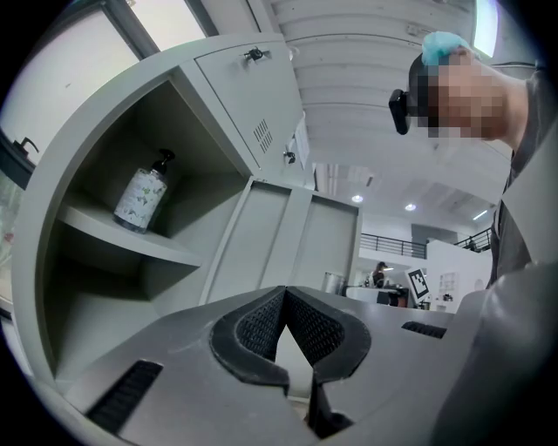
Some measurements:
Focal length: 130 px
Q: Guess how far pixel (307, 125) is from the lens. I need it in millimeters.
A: Around 1492 millimeters.
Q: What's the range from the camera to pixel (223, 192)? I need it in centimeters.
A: Around 32 centimeters.
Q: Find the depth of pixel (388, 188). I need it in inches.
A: Around 153 inches.
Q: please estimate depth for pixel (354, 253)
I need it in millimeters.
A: Around 227 millimeters.
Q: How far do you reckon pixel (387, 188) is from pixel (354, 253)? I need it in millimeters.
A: Around 5251 millimeters.
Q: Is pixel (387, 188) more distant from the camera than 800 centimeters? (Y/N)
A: N.
